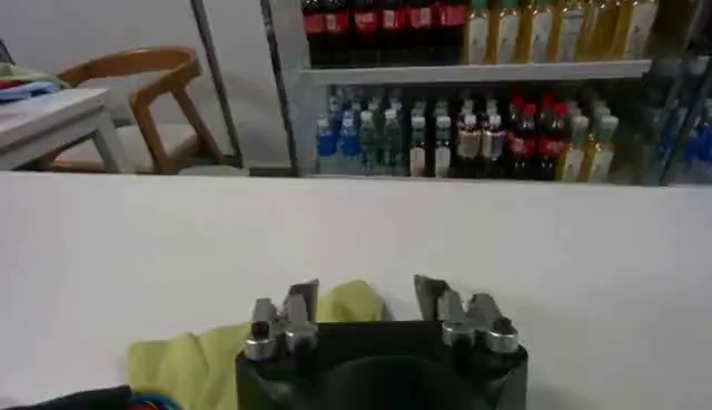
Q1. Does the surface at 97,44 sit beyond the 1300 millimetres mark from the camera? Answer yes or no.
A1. Yes.

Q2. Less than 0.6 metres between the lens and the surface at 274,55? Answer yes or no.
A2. No.

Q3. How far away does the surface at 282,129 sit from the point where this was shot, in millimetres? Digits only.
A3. 1843

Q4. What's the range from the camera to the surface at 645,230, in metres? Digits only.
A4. 0.273

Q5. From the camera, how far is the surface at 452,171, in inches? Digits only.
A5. 44.1

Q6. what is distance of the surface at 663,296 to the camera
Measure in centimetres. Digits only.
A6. 22.1

